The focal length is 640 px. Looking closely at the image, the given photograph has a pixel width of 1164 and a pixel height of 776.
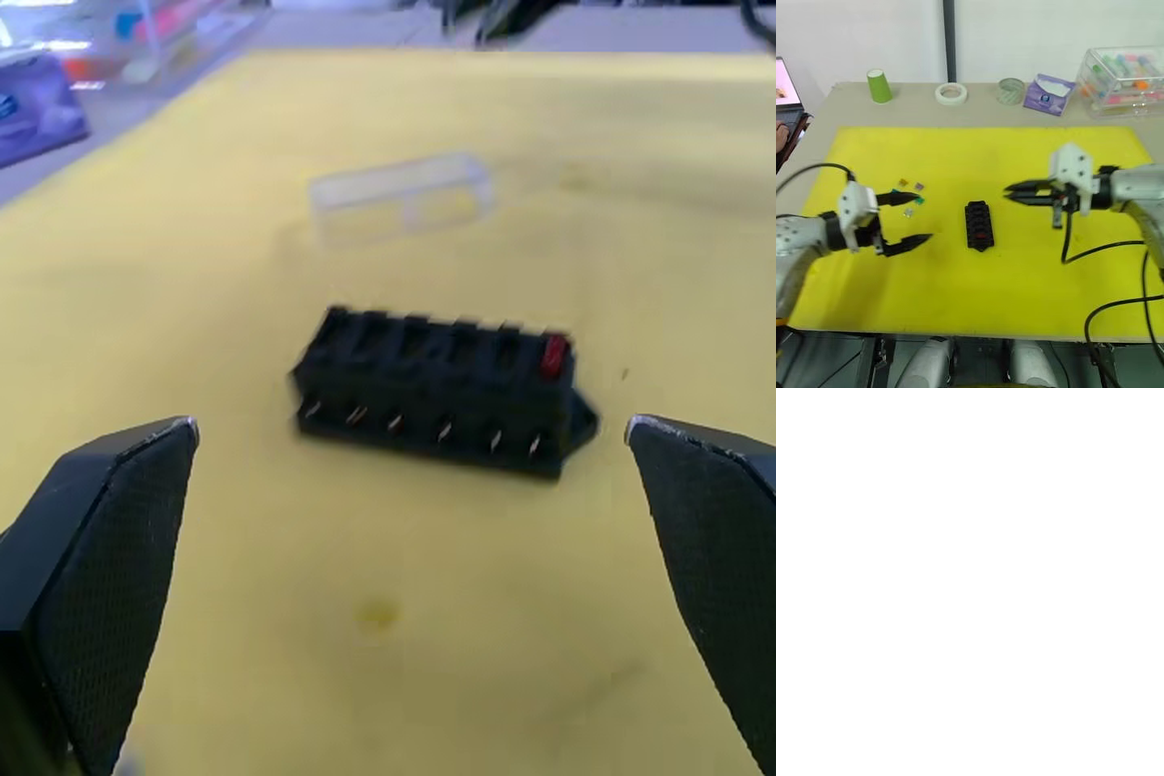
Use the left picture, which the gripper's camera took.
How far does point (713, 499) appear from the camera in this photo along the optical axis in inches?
3.21

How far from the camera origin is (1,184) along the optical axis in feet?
1.511

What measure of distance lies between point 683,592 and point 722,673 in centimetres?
1.2

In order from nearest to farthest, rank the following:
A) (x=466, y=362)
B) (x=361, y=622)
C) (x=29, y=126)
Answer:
1. (x=361, y=622)
2. (x=466, y=362)
3. (x=29, y=126)

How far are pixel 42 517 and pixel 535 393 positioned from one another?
158mm

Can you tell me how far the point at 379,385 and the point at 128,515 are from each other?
0.142 m

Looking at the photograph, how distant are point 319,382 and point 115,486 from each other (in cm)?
14.9

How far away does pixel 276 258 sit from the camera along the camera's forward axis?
1.046ft

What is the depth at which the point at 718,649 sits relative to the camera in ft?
0.261

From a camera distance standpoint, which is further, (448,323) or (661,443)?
(448,323)

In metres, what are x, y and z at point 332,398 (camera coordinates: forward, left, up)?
(0.221, 0.020, -0.004)

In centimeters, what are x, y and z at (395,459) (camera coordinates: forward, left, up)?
(21.9, -0.2, -2.5)

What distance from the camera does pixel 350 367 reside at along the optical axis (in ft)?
0.706

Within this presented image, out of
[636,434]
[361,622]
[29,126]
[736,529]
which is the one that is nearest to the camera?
[736,529]

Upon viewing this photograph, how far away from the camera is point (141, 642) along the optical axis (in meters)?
0.076

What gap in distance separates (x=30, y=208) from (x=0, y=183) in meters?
0.120

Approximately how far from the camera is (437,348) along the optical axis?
0.219 meters

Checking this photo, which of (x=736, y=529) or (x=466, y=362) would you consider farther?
(x=466, y=362)

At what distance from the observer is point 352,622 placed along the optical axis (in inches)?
6.77

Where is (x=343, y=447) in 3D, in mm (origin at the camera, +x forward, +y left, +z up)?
(224, 16, -21)

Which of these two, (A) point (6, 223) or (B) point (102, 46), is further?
(B) point (102, 46)

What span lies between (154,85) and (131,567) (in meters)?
0.616

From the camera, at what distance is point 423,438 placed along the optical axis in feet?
0.706
